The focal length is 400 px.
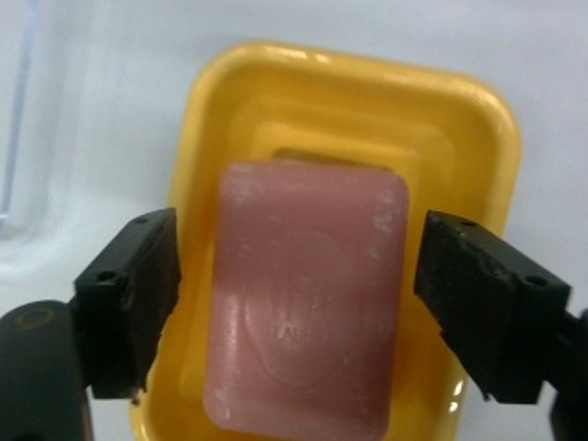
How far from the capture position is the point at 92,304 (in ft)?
0.21

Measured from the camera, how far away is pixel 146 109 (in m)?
0.15

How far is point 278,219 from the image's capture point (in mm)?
107

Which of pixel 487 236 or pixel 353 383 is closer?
pixel 487 236

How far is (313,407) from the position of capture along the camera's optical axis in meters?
0.11

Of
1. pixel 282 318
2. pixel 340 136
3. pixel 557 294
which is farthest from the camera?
pixel 340 136

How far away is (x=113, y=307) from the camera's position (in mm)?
65

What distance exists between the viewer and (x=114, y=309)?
6.5 centimetres

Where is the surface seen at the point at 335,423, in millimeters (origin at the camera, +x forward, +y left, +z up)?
(109, -11, -55)

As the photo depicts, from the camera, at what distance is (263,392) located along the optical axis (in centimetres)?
10.9

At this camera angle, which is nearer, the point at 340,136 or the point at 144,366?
the point at 144,366

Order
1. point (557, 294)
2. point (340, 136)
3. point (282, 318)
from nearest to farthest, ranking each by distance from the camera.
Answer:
1. point (557, 294)
2. point (282, 318)
3. point (340, 136)

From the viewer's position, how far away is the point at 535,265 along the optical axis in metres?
0.07

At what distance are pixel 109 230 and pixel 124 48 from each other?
0.07 m

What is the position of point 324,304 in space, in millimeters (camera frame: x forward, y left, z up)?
(108, -8, -22)

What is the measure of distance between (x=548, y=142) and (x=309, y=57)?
0.09 m

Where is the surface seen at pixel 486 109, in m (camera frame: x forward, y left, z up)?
(0.112, -0.051, 0.030)

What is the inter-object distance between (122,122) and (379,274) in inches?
4.34

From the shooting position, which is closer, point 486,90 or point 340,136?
point 486,90

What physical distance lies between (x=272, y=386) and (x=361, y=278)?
38 millimetres

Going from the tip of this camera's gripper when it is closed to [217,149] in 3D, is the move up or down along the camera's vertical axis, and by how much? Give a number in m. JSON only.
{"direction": "up", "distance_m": 0.029}

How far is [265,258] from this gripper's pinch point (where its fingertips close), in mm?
9

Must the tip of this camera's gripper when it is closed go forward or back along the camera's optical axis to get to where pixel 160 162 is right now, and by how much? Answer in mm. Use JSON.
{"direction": "forward", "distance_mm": 36}

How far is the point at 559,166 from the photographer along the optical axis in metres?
0.15

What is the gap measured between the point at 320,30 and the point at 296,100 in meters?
0.04

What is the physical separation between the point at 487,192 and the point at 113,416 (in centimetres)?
15.6

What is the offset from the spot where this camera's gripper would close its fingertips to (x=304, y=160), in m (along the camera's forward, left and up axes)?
(0.026, -0.005, 0.027)
